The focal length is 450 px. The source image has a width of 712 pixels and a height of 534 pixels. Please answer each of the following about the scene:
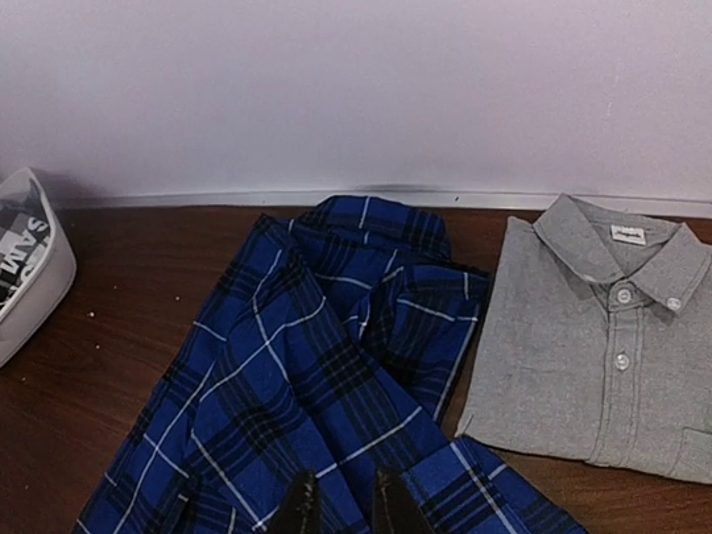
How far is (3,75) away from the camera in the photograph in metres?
0.45

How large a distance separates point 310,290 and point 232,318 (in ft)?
0.29

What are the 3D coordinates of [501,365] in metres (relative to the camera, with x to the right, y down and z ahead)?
(0.112, 0.076, 0.326)

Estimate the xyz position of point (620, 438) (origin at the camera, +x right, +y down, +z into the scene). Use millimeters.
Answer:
(190, 124, 267)

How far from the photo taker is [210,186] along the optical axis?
1.876ft

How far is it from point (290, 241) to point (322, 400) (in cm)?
17.4

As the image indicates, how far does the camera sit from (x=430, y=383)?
0.35 metres

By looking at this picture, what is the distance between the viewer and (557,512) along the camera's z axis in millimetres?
263

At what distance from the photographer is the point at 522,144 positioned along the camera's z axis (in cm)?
40.8

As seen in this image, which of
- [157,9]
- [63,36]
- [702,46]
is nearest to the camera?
[702,46]

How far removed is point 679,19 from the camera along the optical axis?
25.1 cm

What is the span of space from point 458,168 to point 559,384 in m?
0.25

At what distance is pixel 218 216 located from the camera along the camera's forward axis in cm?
53.8

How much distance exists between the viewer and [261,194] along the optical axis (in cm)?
54.8

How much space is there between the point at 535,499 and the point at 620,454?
0.226 ft

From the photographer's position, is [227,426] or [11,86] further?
[11,86]

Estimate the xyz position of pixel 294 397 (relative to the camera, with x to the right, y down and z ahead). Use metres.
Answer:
(-0.049, 0.107, 0.353)

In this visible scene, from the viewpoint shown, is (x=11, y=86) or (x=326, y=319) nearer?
(x=326, y=319)

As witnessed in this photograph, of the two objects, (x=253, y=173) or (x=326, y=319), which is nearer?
(x=326, y=319)

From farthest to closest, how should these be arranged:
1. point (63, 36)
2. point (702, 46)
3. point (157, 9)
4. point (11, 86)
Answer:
point (11, 86) → point (63, 36) → point (157, 9) → point (702, 46)

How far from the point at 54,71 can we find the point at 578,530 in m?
0.71

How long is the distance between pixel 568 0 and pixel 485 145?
173 mm

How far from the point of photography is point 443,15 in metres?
0.31
